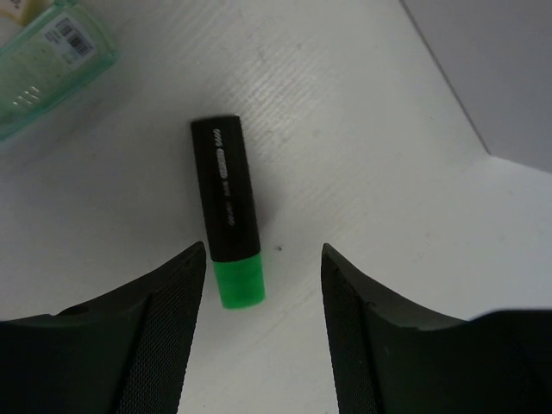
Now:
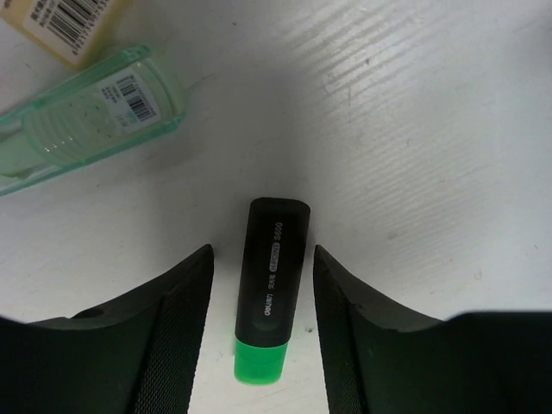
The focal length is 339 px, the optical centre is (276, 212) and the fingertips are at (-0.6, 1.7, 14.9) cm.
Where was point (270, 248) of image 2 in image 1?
[216, 156]
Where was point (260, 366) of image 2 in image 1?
[243, 285]
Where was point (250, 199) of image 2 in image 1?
[188, 121]
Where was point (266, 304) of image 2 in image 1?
[228, 212]
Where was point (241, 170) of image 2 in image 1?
[174, 97]
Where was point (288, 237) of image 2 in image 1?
[227, 142]
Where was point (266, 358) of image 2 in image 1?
[245, 273]
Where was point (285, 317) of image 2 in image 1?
[248, 223]
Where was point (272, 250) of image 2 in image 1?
[217, 157]
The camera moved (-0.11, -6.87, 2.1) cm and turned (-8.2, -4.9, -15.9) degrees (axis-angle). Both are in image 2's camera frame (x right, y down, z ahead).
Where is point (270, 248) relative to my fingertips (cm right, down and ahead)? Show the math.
Match in image 1: (216, 156)
Lens distortion: small
Without the rotation = (216, 156) rotated by (8.2, 4.9, 15.9) degrees = (268, 95)
Parallax in y = 95 - 248 = -153 px
Pixels from centre = 95 - 212 = -117 px
Depth = (focal length * move down - pixels from centre * move ahead) / parallax = (339 * (-6.87) - (-117) * 2.1) / (-153) = (-2328.93 - (-245.7)) / (-153) = -2083.23 / (-153) = 13.6 cm
Right of the camera = (x - centre x) * depth / focal length = (270 - 276) * 13.6 / 339 = -0.2 cm
Down from the camera = (y - centre y) * depth / focal length = (248 - 212) * 13.6 / 339 = 1.4 cm
Offset = (right, down, depth) - fingertips = (-0.2, 1.4, 13.6) - (-0.6, 1.7, 14.9) = (0.4, -0.3, -1.3) cm
If I closed now, would that point be between the fingertips? maybe
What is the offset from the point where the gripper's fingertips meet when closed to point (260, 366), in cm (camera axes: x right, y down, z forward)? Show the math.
Match in image 1: (243, 285)
Lens distortion: small
Without the rotation = (243, 285) rotated by (8.2, 4.9, 15.9) degrees = (260, 228)
Parallax in y = 228 - 366 = -138 px
Pixels from centre = 228 - 212 = 16 px
Depth = (focal length * move down - pixels from centre * move ahead) / parallax = (339 * (-6.87) - 16 * 2.1) / (-138) = (-2328.93 - 33.6) / (-138) = -2362.53 / (-138) = 17.1 cm
Right of the camera = (x - centre x) * depth / focal length = (260 - 276) * 17.1 / 339 = -0.8 cm
Down from the camera = (y - centre y) * depth / focal length = (366 - 212) * 17.1 / 339 = 7.8 cm
Offset = (right, down, depth) - fingertips = (-0.8, 7.8, 17.1) - (-0.6, 1.7, 14.9) = (-0.2, 6.1, 2.2) cm
If I closed now, would that point be between the fingertips? no
